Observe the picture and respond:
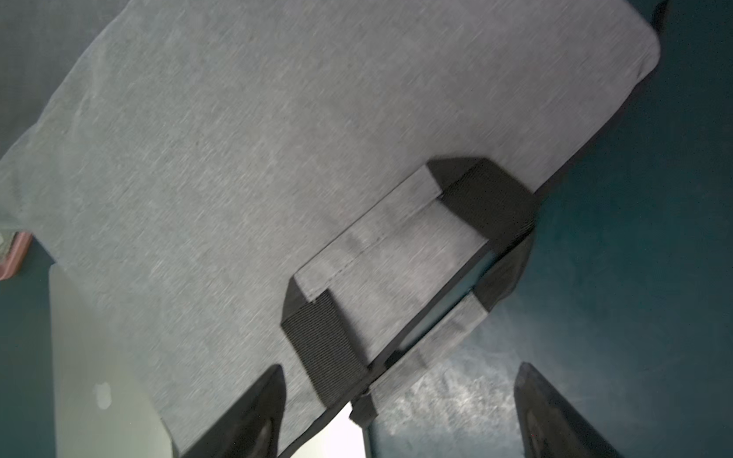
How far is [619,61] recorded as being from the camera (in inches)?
5.88

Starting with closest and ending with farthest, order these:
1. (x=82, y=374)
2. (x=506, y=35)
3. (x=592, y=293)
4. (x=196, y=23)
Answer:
(x=506, y=35), (x=592, y=293), (x=196, y=23), (x=82, y=374)

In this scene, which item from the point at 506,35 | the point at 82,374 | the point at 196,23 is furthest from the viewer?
the point at 82,374

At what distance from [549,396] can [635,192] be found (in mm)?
168

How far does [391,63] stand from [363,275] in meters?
0.123

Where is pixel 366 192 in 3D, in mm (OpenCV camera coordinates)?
(1, -22, 182)

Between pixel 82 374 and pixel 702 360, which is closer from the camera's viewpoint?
pixel 702 360

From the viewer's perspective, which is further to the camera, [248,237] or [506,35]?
[248,237]

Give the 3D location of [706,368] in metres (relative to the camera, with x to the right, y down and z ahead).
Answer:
(0.202, 0.077, 0.161)

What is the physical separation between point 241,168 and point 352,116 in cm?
8.2

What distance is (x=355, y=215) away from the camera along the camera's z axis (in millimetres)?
184

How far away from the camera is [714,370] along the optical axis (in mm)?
160

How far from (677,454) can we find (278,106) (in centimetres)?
31.8

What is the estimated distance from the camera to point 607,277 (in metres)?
0.180

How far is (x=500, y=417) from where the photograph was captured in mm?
207

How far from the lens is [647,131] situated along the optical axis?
169 millimetres

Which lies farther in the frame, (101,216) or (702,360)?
(101,216)

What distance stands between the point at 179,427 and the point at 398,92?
259mm

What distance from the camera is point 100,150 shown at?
234mm

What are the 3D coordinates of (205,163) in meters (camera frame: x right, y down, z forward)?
(-0.109, -0.042, 0.209)

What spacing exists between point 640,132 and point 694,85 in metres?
0.038

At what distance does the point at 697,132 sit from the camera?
0.160 metres

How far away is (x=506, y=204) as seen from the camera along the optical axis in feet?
0.537
